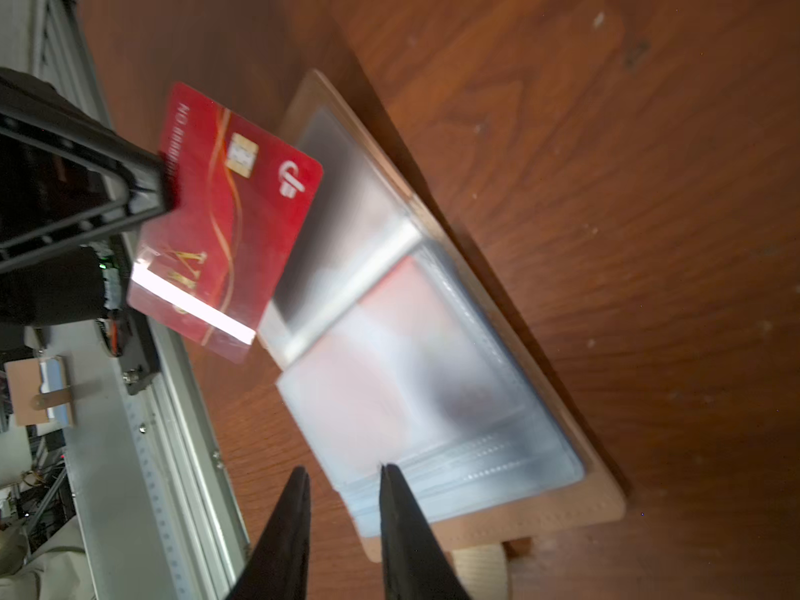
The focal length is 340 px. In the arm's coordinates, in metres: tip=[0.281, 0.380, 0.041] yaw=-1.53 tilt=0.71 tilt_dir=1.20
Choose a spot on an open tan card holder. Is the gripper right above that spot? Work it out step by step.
Open tan card holder: pixel (603, 501)
Going straight down, the gripper lands at: (410, 433)
Error right in the picture ~ 0.055 m
Error up in the picture ~ 0.003 m
Picture right, in the arm's axes = (cos(yaw), sin(yaw)) = (cos(-1.53), sin(-1.53)) = (0.041, -0.999)
Picture up, in the arm's axes = (-sin(yaw), cos(yaw)) = (0.999, 0.041)
Move = error right * picture right + error up * picture up = 0.055 * (0.041, -0.999) + 0.003 * (0.999, 0.041) = (0.005, -0.055) m
New position = tip + move = (0.281, 0.380) + (0.005, -0.055) = (0.286, 0.325) m
Distance to move = sqrt(0.005**2 + (-0.055)**2) = 0.055 m
Lined up (within 0.02 m)? 0.055 >= 0.02, so no
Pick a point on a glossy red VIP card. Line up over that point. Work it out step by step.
Glossy red VIP card: pixel (227, 218)
Going straight down, the gripper lands at: (410, 433)
Error right in the picture ~ -0.064 m
Error up in the picture ~ 0.071 m
Picture right, in the arm's axes = (cos(yaw), sin(yaw)) = (cos(-1.53), sin(-1.53)) = (0.041, -0.999)
Picture up, in the arm's axes = (-sin(yaw), cos(yaw)) = (0.999, 0.041)
Move = error right * picture right + error up * picture up = -0.064 * (0.041, -0.999) + 0.071 * (0.999, 0.041) = (0.068, 0.067) m
New position = tip + move = (0.281, 0.380) + (0.068, 0.067) = (0.349, 0.447) m
Distance to move = sqrt(0.068**2 + 0.067**2) = 0.095 m
Lined up before moving (within 0.02 m)? 0.095 >= 0.02, so no
